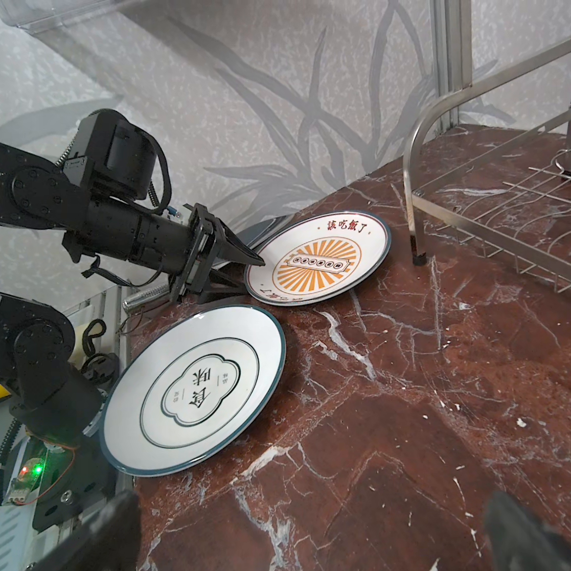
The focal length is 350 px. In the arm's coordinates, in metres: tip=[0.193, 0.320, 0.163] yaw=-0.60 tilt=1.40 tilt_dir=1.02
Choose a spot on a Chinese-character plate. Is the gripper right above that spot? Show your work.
Chinese-character plate: at (197, 387)
Where the gripper would land: below the picture
Gap right in the picture ≈ -0.164 m
Gap up in the picture ≈ 0.203 m
Picture right, in the arm's axes = (cos(yaw), sin(yaw)) = (cos(-0.60), sin(-0.60)) = (0.825, -0.565)
Picture up, in the arm's axes = (-sin(yaw), cos(yaw)) = (0.565, 0.825)
Move = gap right × picture right + gap up × picture up = -0.164 × (0.825, -0.565) + 0.203 × (0.565, 0.825) = (-0.021, 0.260) m
New position = tip + move = (0.193, 0.320) + (-0.021, 0.260) = (0.172, 0.580) m
Length of the move = √((-0.021)² + 0.260²) = 0.261 m
Lined up (within 0.02 m)? 0.261 ≥ 0.02, so no
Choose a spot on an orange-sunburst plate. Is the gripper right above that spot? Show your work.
Orange-sunburst plate: at (317, 266)
Where the gripper would land: below the picture
Gap right in the picture ≈ -0.026 m
Gap up in the picture ≈ 0.362 m
Picture right, in the arm's axes = (cos(yaw), sin(yaw)) = (cos(-0.60), sin(-0.60)) = (0.825, -0.565)
Picture up, in the arm's axes = (-sin(yaw), cos(yaw)) = (0.565, 0.825)
Move = gap right × picture right + gap up × picture up = -0.026 × (0.825, -0.565) + 0.362 × (0.565, 0.825) = (0.183, 0.313) m
New position = tip + move = (0.193, 0.320) + (0.183, 0.313) = (0.376, 0.633) m
Length of the move = √(0.183² + 0.313²) = 0.363 m
Lined up (within 0.02 m)? 0.363 ≥ 0.02, so no
